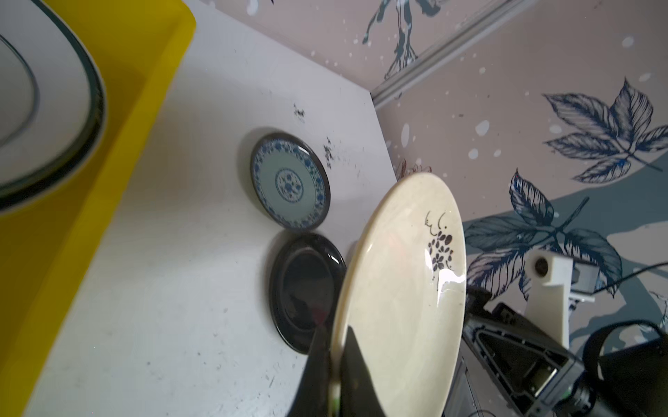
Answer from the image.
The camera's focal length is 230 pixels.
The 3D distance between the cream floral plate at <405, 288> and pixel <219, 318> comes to 20.3 centimetres.
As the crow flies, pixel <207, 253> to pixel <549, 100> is 70.4 centimetres.
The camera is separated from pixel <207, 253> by 25.7 centimetres.
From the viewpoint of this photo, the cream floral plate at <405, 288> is 14.9 centimetres away.
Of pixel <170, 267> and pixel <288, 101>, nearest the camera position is pixel <170, 267>.
